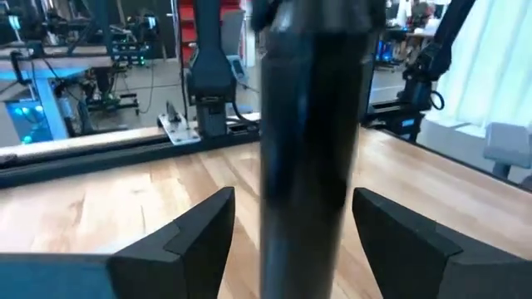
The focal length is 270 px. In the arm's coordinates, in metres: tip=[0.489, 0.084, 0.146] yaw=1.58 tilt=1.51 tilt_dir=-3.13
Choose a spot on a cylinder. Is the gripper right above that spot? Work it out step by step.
Cylinder: pixel (307, 149)
Spot straight below the gripper: below the picture
Offset right in the picture ~ 0.004 m
Offset up in the picture ~ -0.012 m, ignoring height (the point only appears above the landing spot because of the viewpoint)
Picture right, in the arm's axes = (cos(yaw), sin(yaw)) = (cos(1.58), sin(1.58)) = (-0.009, 1.000)
Picture up, in the arm's axes = (-sin(yaw), cos(yaw)) = (-1.000, -0.009)
Move = offset right * picture right + offset up * picture up = 0.004 * (-0.009, 1.000) + (-0.012) * (-1.000, -0.009) = (0.012, 0.004) m
Goal = tip + move = (0.489, 0.084) + (0.012, 0.004) = (0.501, 0.088) m
Length of the move = sqrt(0.012**2 + 0.004**2) = 0.013 m
Lined up (within 0.02 m)? 0.013 < 0.02, so yes
